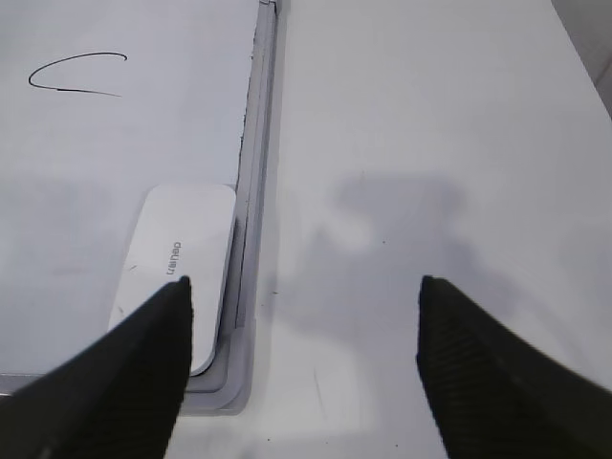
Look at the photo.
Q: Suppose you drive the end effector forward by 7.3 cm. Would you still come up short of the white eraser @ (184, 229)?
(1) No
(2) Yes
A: 2
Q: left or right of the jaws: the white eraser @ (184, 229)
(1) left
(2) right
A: 1
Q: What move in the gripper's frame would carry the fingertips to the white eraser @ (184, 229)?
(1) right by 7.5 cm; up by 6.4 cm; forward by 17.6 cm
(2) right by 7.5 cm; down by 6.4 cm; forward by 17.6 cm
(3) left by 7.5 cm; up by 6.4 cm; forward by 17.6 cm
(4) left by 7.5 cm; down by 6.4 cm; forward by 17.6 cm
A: 4
